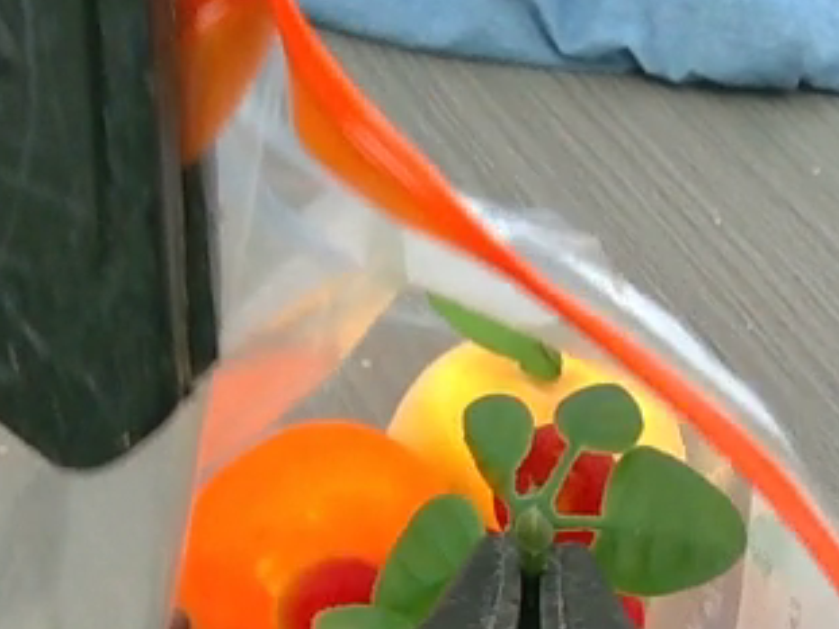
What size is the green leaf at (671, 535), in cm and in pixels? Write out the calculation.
Actual span ≈ 2.0 cm
Edges: (658, 595), (687, 466)
Span in pixels = √((687 − 658)² + (595 − 466)²) = 132 px
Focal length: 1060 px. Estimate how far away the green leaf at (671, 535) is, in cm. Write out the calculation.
Depth = focal length × actual span / span in pixels = 1060 × 2.0 / 132 = 16.1 cm
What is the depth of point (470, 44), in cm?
53.9
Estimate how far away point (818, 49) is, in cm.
55.1
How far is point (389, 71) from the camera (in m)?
0.532
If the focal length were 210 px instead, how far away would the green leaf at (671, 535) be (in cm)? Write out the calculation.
Depth = focal length × actual span / span in pixels = 210 × 2.0 / 132 = 3.2 cm
